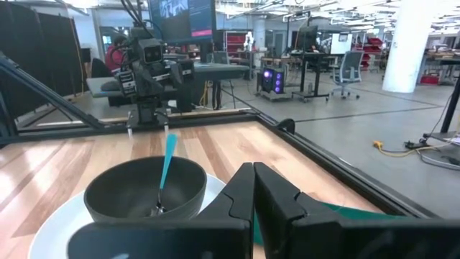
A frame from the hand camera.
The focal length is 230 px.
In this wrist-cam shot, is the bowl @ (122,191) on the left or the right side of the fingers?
left
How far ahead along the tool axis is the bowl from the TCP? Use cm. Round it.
approximately 19 centimeters
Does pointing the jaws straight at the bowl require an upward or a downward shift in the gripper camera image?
down
